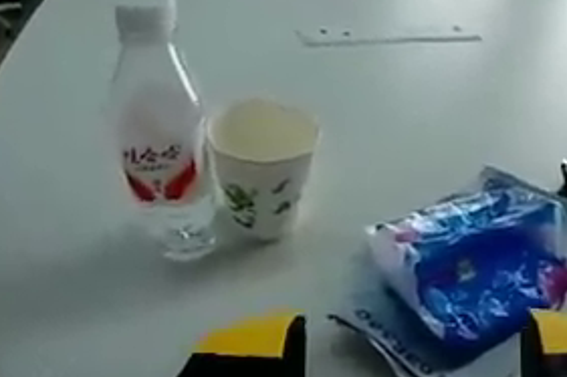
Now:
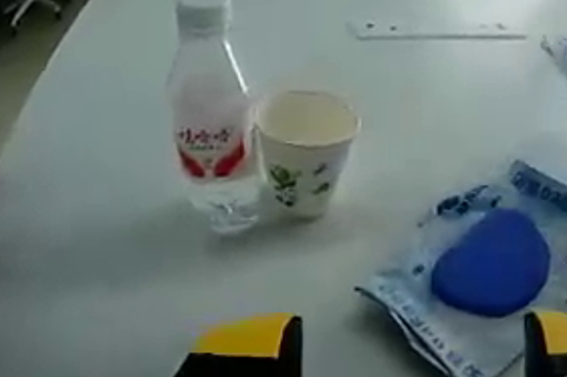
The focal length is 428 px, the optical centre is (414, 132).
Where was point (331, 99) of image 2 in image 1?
[289, 109]
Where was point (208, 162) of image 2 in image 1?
[157, 183]
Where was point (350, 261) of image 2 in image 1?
[320, 283]
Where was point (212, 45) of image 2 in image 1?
[158, 52]
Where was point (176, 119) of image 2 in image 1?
[121, 138]
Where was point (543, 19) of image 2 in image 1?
[500, 20]
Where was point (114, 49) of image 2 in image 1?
[59, 64]
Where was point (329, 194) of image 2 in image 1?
[291, 213]
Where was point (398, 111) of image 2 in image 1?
[358, 120]
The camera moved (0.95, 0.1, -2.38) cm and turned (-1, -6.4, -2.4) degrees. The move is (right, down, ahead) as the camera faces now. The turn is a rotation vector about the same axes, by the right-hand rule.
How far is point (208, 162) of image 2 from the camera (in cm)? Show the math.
Match in image 1: (157, 183)
Lens distortion: too large to triangulate
Depth by eye: about 24.5 cm
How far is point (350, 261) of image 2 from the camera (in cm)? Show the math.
Match in image 1: (320, 283)
Lens distortion: too large to triangulate
Depth by eye: about 29.9 cm
